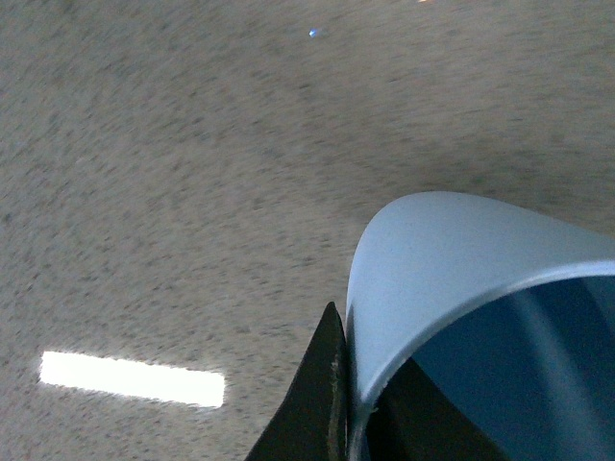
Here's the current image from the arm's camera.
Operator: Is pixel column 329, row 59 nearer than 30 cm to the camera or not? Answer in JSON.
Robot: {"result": true}
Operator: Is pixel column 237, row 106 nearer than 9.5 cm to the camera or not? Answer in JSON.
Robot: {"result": false}
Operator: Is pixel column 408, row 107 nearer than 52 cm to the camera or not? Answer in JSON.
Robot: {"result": true}
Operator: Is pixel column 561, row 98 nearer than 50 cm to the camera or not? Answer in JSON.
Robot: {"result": true}
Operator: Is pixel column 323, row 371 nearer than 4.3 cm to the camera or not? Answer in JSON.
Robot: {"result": false}
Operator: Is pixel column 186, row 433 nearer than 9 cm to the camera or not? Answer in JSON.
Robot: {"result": false}
